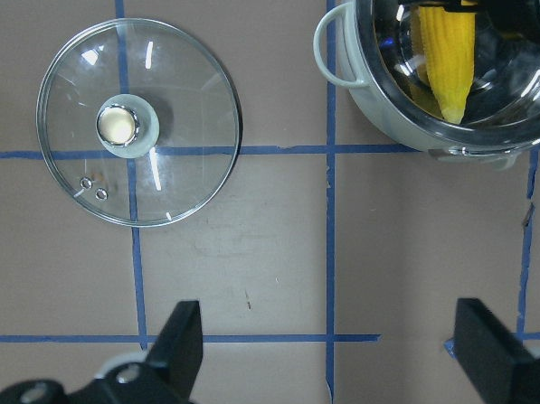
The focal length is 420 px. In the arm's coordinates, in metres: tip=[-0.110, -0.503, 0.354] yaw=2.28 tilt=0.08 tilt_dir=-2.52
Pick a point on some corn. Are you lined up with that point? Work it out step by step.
Corn: at (447, 32)
Where the gripper would land: (311, 202)
Gap right in the picture ≈ 0.125 m
Gap up in the picture ≈ 0.168 m
Picture right, in the arm's axes = (cos(yaw), sin(yaw)) = (cos(2.28), sin(2.28)) = (-0.651, 0.759)
Picture up, in the arm's axes = (-sin(yaw), cos(yaw)) = (-0.759, -0.651)
Move = gap right × picture right + gap up × picture up = 0.125 × (-0.651, 0.759) + 0.168 × (-0.759, -0.651) = (-0.209, -0.014) m
New position = tip + move = (-0.110, -0.503) + (-0.209, -0.014) = (-0.319, -0.517) m
Distance to move = √((-0.209)² + (-0.014)²) = 0.209 m
Lined up (within 0.02 m)? 0.209 ≥ 0.02, so no
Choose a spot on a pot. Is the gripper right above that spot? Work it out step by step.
Pot: at (511, 115)
Where the gripper would land: (311, 202)
Gap right in the picture ≈ 0.195 m
Gap up in the picture ≈ 0.094 m
Picture right, in the arm's axes = (cos(yaw), sin(yaw)) = (cos(2.28), sin(2.28)) = (-0.651, 0.759)
Picture up, in the arm's axes = (-sin(yaw), cos(yaw)) = (-0.759, -0.651)
Move = gap right × picture right + gap up × picture up = 0.195 × (-0.651, 0.759) + 0.094 × (-0.759, -0.651) = (-0.198, 0.087) m
New position = tip + move = (-0.110, -0.503) + (-0.198, 0.087) = (-0.308, -0.416) m
Distance to move = √((-0.198)² + 0.087²) = 0.216 m
Lined up (within 0.02 m)? 0.216 ≥ 0.02, so no
